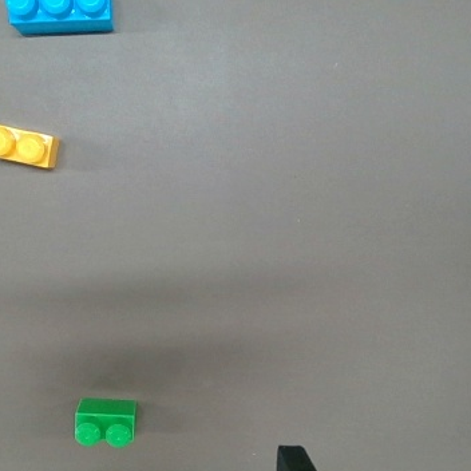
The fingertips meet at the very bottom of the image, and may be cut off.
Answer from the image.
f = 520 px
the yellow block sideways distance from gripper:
133mm to the left
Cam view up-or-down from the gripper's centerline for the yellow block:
Up
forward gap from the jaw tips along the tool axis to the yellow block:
328mm
